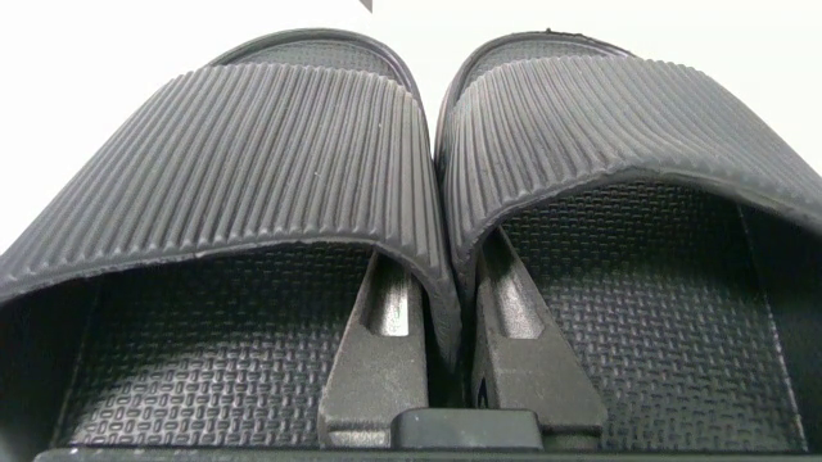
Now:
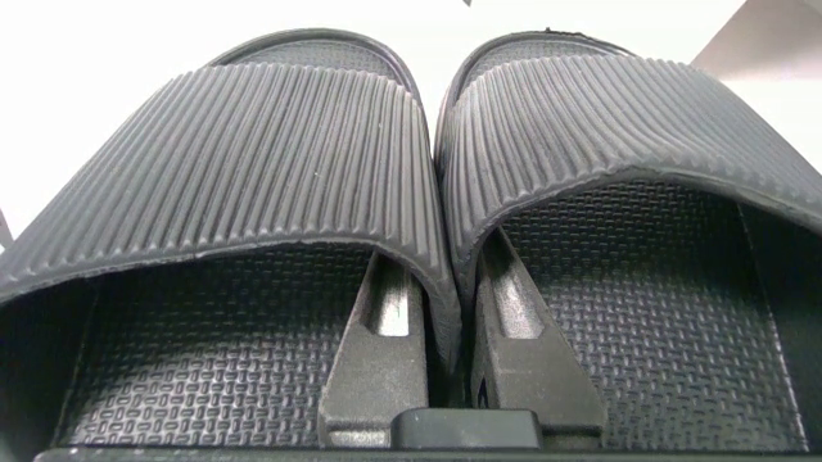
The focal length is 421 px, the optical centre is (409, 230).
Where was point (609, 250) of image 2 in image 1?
moved
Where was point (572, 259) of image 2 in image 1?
moved
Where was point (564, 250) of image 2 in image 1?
moved
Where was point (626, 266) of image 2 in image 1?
moved
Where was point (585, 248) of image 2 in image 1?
moved
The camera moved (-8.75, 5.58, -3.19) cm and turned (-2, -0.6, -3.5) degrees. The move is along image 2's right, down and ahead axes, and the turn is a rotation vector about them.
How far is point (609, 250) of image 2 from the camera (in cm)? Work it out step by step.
Match in image 1: it moved, so can't triangulate
Estimated depth ≈ 12.6 cm
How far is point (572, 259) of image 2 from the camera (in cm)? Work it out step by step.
Match in image 1: it moved, so can't triangulate
Estimated depth ≈ 12.0 cm
